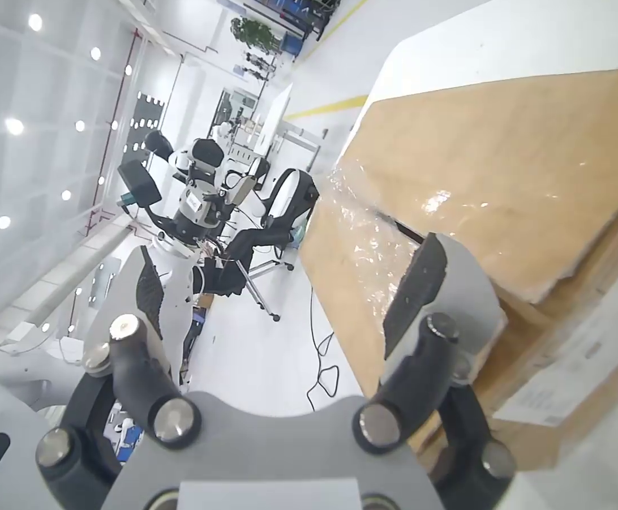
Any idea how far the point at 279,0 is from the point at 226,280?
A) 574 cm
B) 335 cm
A
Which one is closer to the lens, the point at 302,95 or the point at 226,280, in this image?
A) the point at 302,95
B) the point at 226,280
B
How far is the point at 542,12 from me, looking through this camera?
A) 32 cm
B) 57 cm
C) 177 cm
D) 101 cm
A
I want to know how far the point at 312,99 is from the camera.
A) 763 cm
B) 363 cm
B
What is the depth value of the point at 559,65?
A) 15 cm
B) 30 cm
B
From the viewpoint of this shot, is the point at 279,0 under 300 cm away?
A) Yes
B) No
B
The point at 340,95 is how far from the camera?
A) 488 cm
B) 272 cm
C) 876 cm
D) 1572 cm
B
